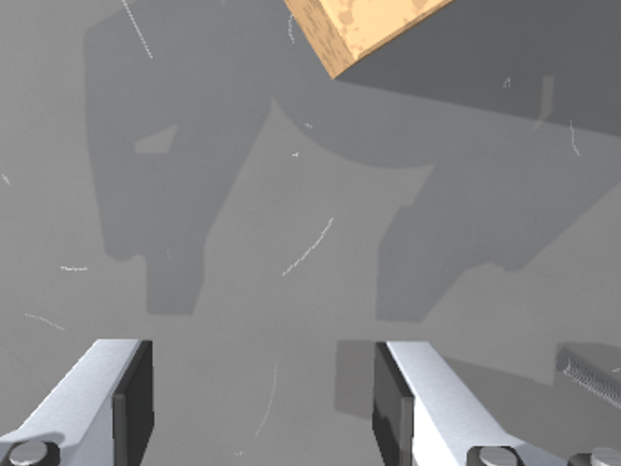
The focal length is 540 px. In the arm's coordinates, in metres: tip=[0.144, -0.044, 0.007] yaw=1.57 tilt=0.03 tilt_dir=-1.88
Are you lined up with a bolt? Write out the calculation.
Bolt: at (616, 398)
Where the gripper would land: (266, 327)
Error right in the picture ≈ 0.092 m
Error up in the picture ≈ -0.015 m
Picture right, in the arm's axes = (cos(yaw), sin(yaw)) = (cos(1.57), sin(1.57)) = (0.001, 1.000)
Picture up, in the arm's axes = (-sin(yaw), cos(yaw)) = (-1.000, 0.001)
Move = error right × picture right + error up × picture up = 0.092 × (0.001, 1.000) + (-0.015) × (-1.000, 0.001) = (0.015, 0.092) m
Target = tip + move = (0.144, -0.044) + (0.015, 0.092) = (0.159, 0.048) m
Distance to move = √(0.015² + 0.092²) = 0.093 m
Lined up (within 0.02 m)? 0.093 ≥ 0.02, so no
